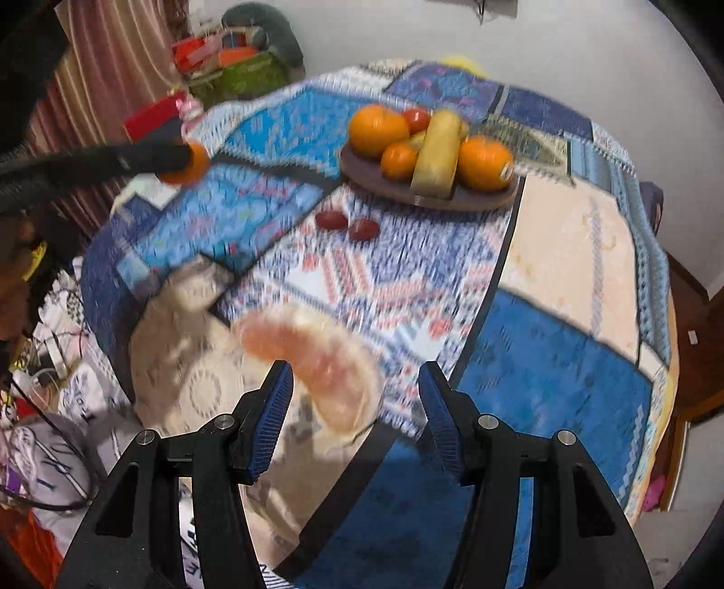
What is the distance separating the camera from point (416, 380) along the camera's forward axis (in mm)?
166

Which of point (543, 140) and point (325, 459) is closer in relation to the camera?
point (325, 459)

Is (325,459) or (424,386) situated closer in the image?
(424,386)

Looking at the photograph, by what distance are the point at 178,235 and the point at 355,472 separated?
0.273 m

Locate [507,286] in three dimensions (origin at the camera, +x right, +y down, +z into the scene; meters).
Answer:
(0.120, -0.011, 0.197)

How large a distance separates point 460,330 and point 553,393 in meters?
0.086

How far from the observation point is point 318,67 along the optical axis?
117.7 cm

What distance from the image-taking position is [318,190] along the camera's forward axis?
26.1cm

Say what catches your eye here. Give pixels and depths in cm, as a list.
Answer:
- pale pink fruit wedge (317, 362): 15.6 cm

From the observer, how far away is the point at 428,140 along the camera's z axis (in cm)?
22.1

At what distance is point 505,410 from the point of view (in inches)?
5.97

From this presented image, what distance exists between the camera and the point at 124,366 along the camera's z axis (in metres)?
0.179

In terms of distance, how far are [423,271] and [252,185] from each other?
20.9 cm

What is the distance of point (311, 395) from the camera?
0.151 meters

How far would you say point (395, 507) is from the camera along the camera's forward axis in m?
0.121

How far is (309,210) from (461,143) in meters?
0.162

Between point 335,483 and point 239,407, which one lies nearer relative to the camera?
point 239,407

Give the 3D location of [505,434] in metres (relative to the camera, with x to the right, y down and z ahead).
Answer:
(0.044, 0.039, 0.066)
